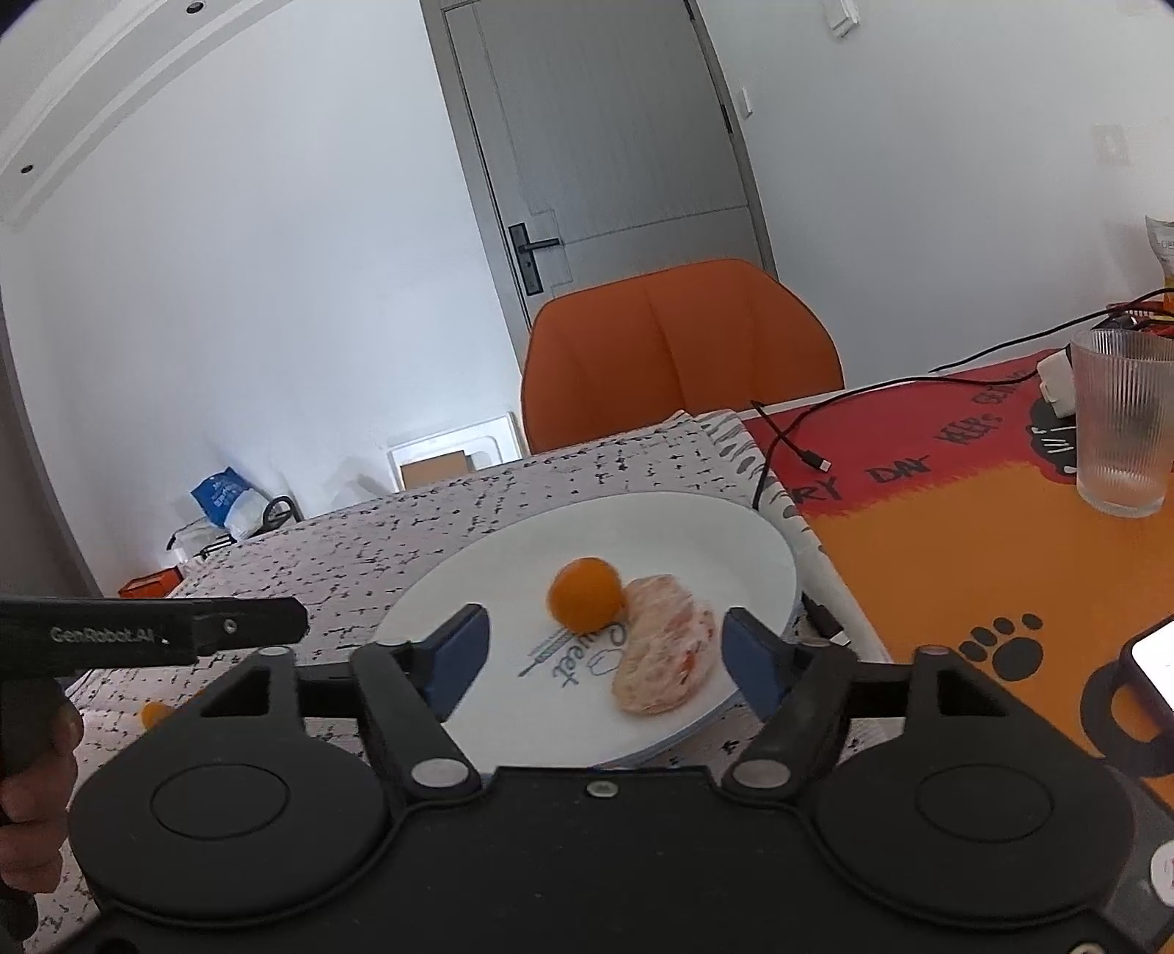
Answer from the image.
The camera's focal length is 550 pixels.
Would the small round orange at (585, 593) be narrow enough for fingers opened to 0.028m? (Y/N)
N
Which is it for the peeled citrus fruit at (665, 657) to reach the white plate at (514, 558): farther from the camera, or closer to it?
farther
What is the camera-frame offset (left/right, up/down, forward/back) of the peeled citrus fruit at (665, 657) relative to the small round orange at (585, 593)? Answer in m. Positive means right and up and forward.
[+0.033, -0.018, -0.044]
